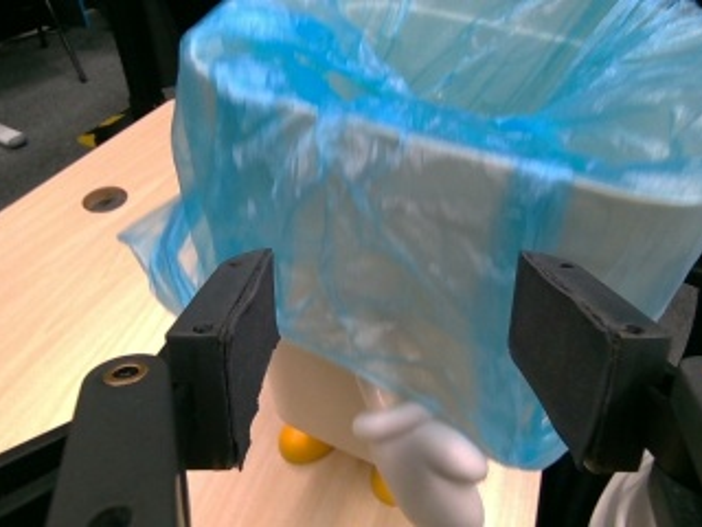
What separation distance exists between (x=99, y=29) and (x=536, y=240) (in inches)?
114.65

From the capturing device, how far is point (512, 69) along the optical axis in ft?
0.80

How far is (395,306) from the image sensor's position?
0.13 meters

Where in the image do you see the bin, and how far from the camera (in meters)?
[461,198], 0.116 meters

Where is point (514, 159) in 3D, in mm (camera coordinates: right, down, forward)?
(38, -24, 112)

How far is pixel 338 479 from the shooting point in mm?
350

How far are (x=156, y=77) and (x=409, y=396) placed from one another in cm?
178.9

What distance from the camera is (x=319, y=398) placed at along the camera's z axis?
26.5cm

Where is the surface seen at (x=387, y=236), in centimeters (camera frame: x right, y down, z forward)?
(0.9, -0.7, 12.4)

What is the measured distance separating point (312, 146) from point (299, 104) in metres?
0.01

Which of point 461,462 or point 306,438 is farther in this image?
point 306,438

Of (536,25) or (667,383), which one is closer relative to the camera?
(667,383)

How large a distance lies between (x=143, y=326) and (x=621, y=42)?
0.41 metres

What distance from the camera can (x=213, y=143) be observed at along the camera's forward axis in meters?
0.14

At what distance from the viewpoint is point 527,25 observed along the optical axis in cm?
23.8

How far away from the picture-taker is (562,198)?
0.362ft

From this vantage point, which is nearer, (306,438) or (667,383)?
(667,383)

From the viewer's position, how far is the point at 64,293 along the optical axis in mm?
455
